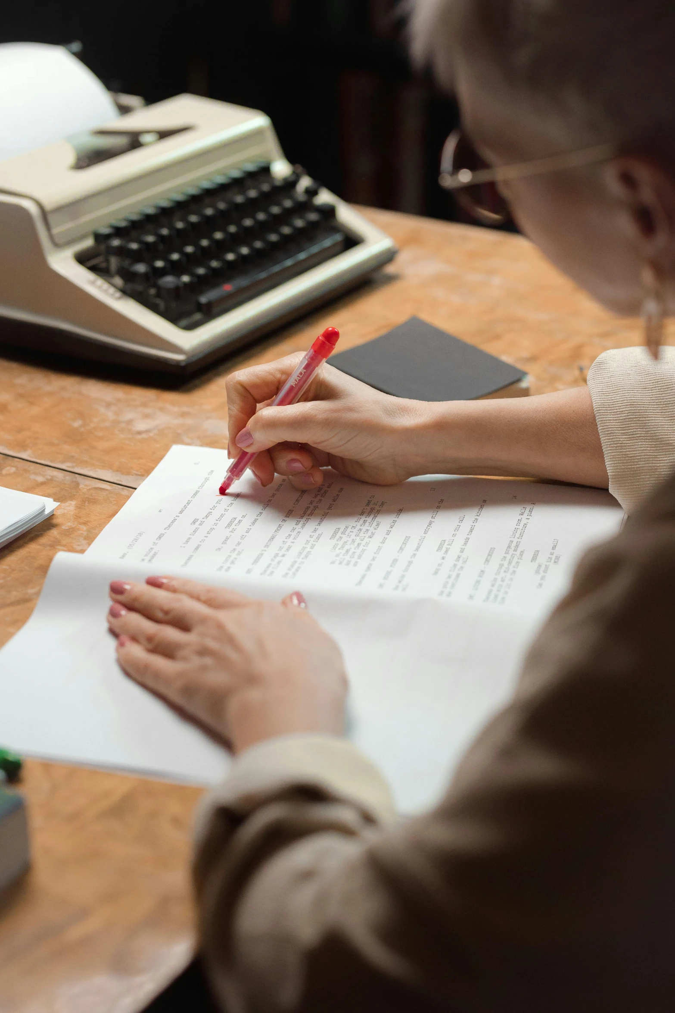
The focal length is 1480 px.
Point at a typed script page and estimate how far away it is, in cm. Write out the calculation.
Location: (363, 532)
Opposite edges: (112, 520), (614, 532)
Size in the image = √((614 - 112)² + (532 - 520)²) = 502 px
Actual size ≈ 30.2 cm
Depth = focal length · actual size / size in the image = 1480 · 30.2 / 502 = 89.0 cm
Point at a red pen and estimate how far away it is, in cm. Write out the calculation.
Location: (287, 396)
Opposite edges: (221, 493), (334, 327)
Size in the image = √((334 - 221)² + (493 - 327)²) = 201 px
Actual size ≈ 12.8 cm
Depth = focal length · actual size / size in the image = 1480 · 12.8 / 201 = 94.2 cm
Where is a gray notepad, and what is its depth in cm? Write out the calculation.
Location: (428, 366)
Opposite edges: (331, 356), (523, 378)
Size in the image = √((523 - 331)² + (378 - 356)²) = 193 px
Actual size ≈ 13.6 cm
Depth = focal length · actual size / size in the image = 1480 · 13.6 / 193 = 104.3 cm
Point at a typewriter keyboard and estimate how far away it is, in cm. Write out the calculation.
Location: (218, 243)
Opposite edges: (90, 270), (333, 215)
Size in the image = √((333 - 90)² + (270 - 215)²) = 249 px
Actual size ≈ 19.4 cm
Depth = focal length · actual size / size in the image = 1480 · 19.4 / 249 = 115.3 cm
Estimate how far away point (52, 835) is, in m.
0.718
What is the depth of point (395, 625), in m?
0.809
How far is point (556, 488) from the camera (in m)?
0.934
